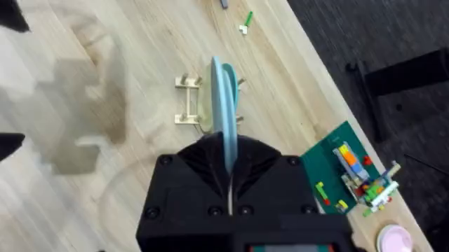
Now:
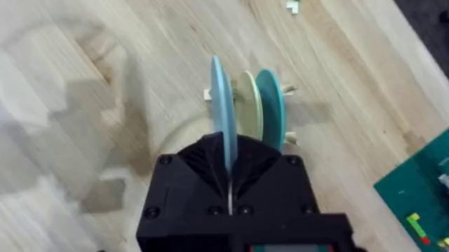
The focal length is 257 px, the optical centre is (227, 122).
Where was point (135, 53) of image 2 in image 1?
[121, 44]
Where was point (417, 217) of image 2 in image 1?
[322, 184]
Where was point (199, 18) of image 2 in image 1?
[175, 26]
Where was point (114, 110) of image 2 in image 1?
[97, 86]
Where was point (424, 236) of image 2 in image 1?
[326, 198]
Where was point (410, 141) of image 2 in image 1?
[317, 131]
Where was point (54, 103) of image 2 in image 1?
[42, 75]
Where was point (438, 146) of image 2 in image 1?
[334, 136]
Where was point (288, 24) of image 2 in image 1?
[239, 40]
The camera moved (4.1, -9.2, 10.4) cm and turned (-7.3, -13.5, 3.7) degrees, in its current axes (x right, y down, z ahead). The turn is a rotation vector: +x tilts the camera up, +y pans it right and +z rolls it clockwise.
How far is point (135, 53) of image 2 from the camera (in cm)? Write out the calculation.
Match in image 1: (121, 44)
Lens distortion: small
With the camera's turn undone = (121, 44) rotated by (7.3, 13.5, -3.7) degrees = (178, 18)
Disparity in x = 178 − 135 = 43 px
Pixels from centre = 178 − 227 = -49 px
Depth = (focal length × move right − pixels from centre × move ahead) ÷ disparity = (257 × 4.1 − (-49) × 10.4) ÷ 43 = (1053.7 − (-509.6)) ÷ 43 = 1563.3 ÷ 43 = 36.4 cm
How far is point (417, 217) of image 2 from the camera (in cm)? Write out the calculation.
Match in image 1: (322, 184)
Lens distortion: small
With the camera's turn undone = (322, 184) rotated by (7.3, 13.5, -3.7) degrees = (399, 147)
Disparity in y = 147 − 217 = -70 px
Pixels from centre = 147 − 122 = 25 px
Depth = (focal length × move down − pixels from centre × move ahead) ÷ disparity = (257 × (-9.2) − 25 × 10.4) ÷ (-70) = (-2364.4 − 260) ÷ (-70) = -2624.4 ÷ (-70) = 37.5 cm
